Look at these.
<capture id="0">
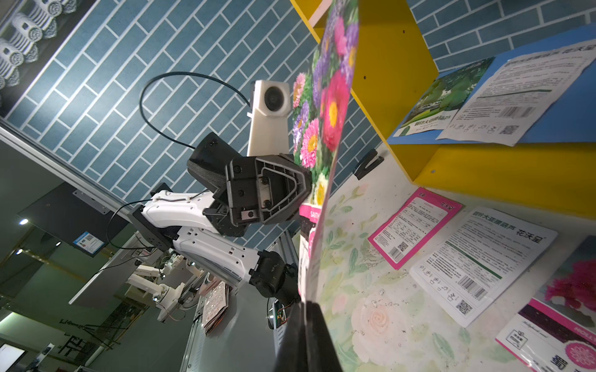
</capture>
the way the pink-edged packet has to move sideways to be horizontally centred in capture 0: left.
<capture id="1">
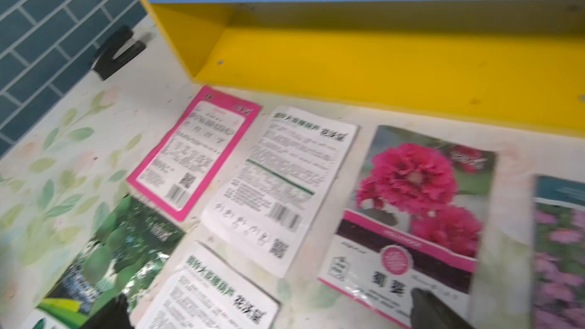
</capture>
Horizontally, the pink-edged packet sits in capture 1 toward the left.
